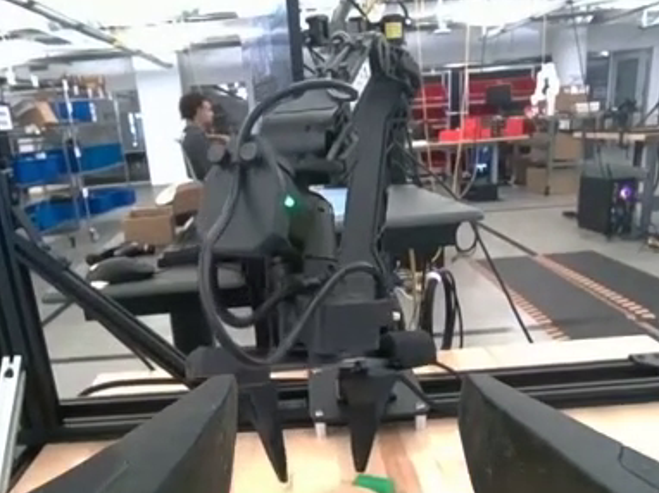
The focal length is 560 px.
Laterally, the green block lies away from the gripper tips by 5.9 cm right.
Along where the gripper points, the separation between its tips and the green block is 30.3 cm.
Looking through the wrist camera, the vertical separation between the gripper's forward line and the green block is 26.0 cm down.
